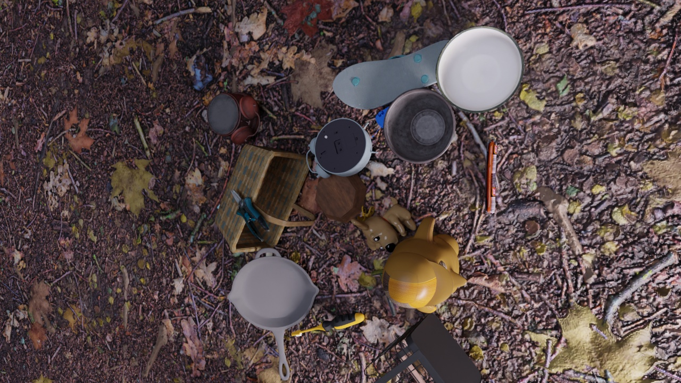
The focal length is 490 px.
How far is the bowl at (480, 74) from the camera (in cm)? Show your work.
Edge pixels: (436, 68), (523, 68)
Physical span parallel to the image plane ~ 16.3 cm
Apparent span = 523 - 436 = 87 px
Distance from the camera = focal length * physical span / apparent span = 490 * 16.3 / 87 = 91.8 cm
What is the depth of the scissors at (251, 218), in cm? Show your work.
Edge pixels: (231, 190), (263, 240)
Physical span parallel to the image plane ~ 12.3 cm
Apparent span = sqrt((263 - 231)**2 + (240 - 190)**2) = 59 px
Distance from the camera = focal length * physical span / apparent span = 490 * 12.3 / 59 = 102.2 cm
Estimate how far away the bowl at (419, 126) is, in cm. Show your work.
Edge pixels: (419, 89), (419, 164)
Physical span parallel to the image plane ~ 15.0 cm
Apparent span = 164 - 89 = 75 px
Distance from the camera = focal length * physical span / apparent span = 490 * 15.0 / 75 = 98.0 cm
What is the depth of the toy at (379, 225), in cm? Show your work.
Edge pixels: (366, 243), (410, 212)
Physical span parallel to the image plane ~ 11.3 cm
Apparent span = sqrt((410 - 366)**2 + (243 - 212)**2) = 54 px
Distance from the camera = focal length * physical span / apparent span = 490 * 11.3 / 54 = 102.5 cm
